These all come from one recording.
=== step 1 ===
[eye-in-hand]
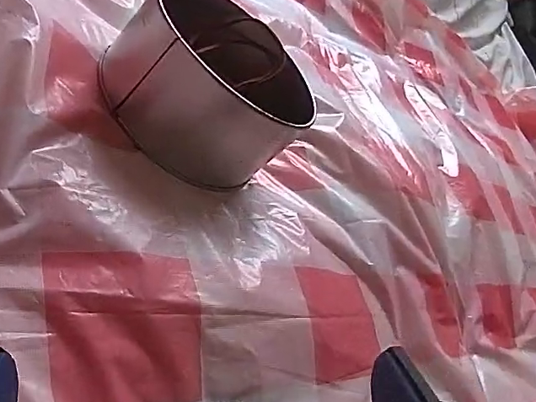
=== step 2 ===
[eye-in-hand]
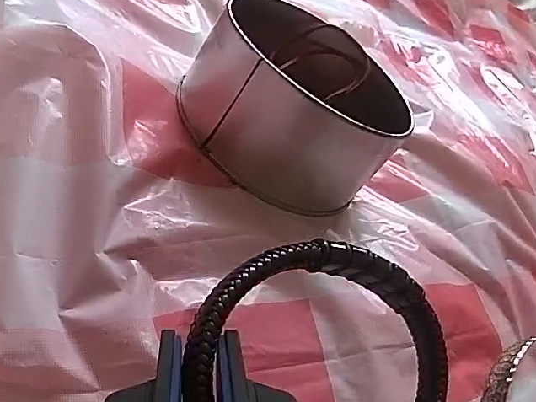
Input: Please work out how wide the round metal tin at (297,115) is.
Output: 9.0 centimeters.
